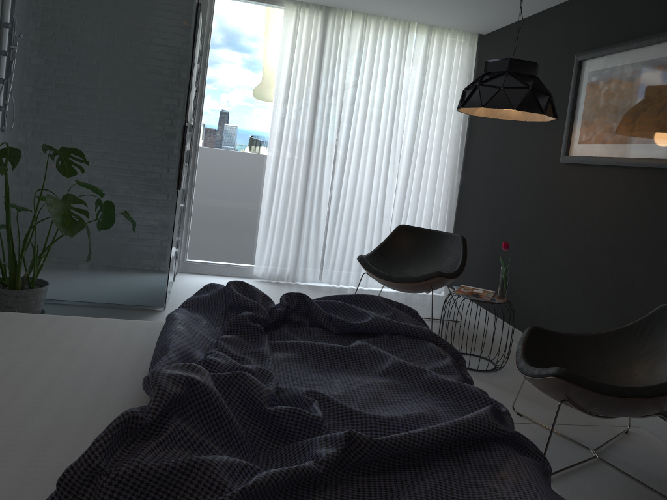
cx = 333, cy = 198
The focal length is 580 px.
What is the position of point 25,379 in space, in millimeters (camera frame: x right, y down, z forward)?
(-875, 515, 1635)

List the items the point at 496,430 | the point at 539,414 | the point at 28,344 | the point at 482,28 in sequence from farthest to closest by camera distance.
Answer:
the point at 482,28 > the point at 539,414 > the point at 28,344 > the point at 496,430

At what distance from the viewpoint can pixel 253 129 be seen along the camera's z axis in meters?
5.18

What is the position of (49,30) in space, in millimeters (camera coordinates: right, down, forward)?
(-1791, -1064, 3633)

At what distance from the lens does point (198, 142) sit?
5042 millimetres

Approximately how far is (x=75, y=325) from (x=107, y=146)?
1.89 meters

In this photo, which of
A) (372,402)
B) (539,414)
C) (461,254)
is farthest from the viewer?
(461,254)

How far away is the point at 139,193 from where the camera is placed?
383 cm

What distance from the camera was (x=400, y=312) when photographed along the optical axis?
7.21 feet

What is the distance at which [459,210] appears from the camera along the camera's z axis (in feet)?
17.8

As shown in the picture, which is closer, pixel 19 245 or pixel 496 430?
pixel 496 430

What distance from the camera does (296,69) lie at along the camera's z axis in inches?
199

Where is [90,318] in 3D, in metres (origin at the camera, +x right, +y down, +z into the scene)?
(-0.94, 0.47, 2.23)

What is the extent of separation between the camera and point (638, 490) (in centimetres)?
232

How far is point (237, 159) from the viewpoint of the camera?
5170 millimetres

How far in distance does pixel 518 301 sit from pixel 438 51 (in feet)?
7.86

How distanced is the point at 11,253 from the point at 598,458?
3.01 m

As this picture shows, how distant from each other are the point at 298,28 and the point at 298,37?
97 mm

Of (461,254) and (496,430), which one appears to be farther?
(461,254)

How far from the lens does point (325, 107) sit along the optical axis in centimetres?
518

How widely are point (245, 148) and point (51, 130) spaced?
5.92 ft

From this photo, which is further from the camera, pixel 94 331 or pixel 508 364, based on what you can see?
pixel 508 364

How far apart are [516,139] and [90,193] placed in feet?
10.4
